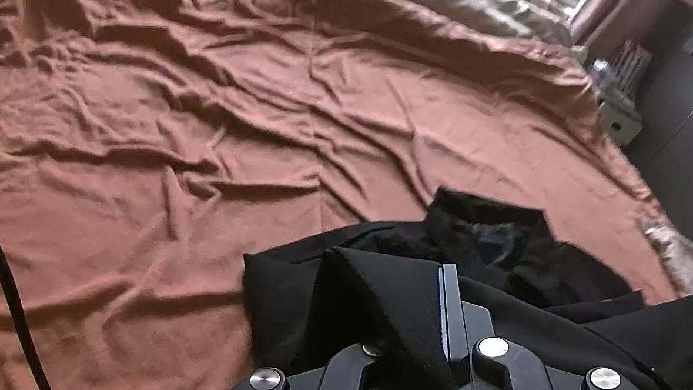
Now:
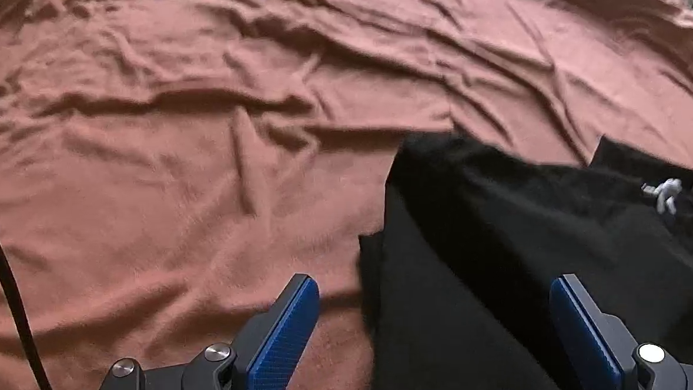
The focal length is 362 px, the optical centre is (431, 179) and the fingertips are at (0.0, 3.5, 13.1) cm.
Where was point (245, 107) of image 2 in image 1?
[172, 166]
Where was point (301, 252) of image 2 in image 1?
[207, 266]
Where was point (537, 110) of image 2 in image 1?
[392, 170]
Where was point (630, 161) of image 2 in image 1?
[473, 208]
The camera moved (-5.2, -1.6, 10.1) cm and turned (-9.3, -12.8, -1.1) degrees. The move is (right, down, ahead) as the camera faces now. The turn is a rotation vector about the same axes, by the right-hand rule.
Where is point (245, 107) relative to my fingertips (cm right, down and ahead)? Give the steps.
In image 1: (172, 166)
Lens distortion: too large to triangulate
Estimated depth ≈ 23.4 cm
Right of the camera ≈ -13.5 cm
Down from the camera ≈ -5.3 cm
Offset = (right, down, depth) - fingertips = (-13.5, -5.3, 23.4) - (0.0, 3.5, 13.1) = (-13.5, -8.8, 10.3) cm
Between the fingers? no
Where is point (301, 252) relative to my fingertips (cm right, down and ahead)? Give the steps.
In image 1: (207, 266)
Lens distortion: too large to triangulate
Estimated depth ≈ 18.7 cm
Right of the camera ≈ -7.1 cm
Down from the camera ≈ 4.0 cm
Offset = (right, down, depth) - fingertips = (-7.1, 4.0, 18.7) - (0.0, 3.5, 13.1) = (-7.1, 0.5, 5.6) cm
Between the fingers? no
